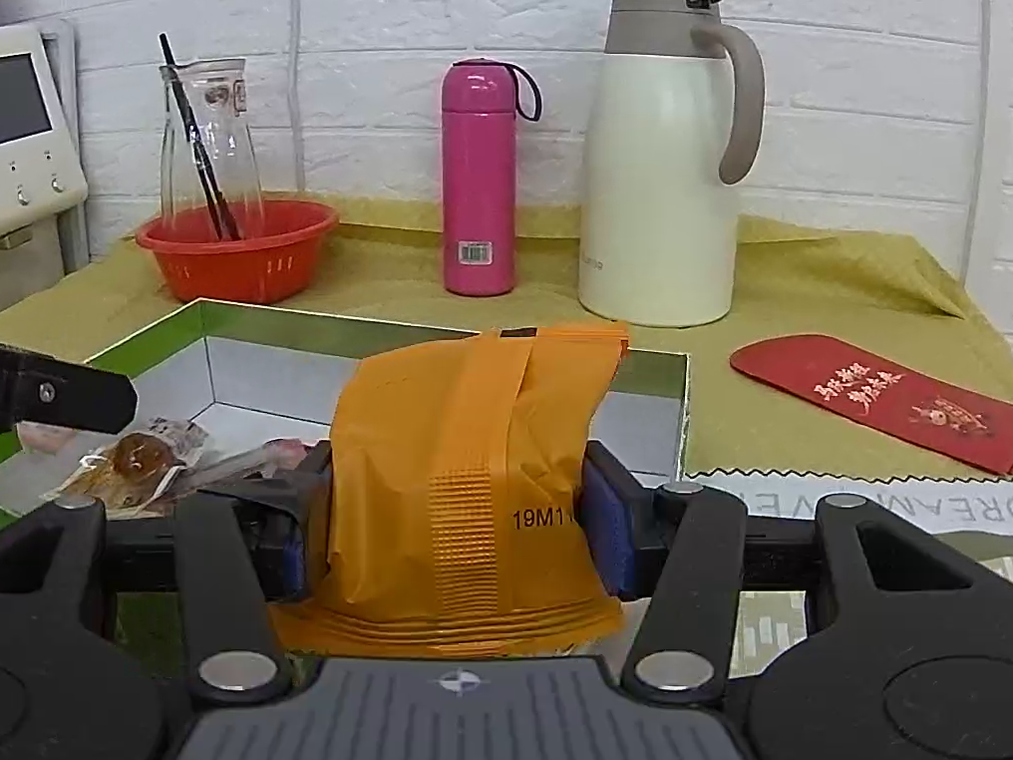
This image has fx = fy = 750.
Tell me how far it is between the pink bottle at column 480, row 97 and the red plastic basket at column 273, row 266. Approx. 8.7 inches.
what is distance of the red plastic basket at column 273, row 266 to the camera Approx. 23.8 inches.
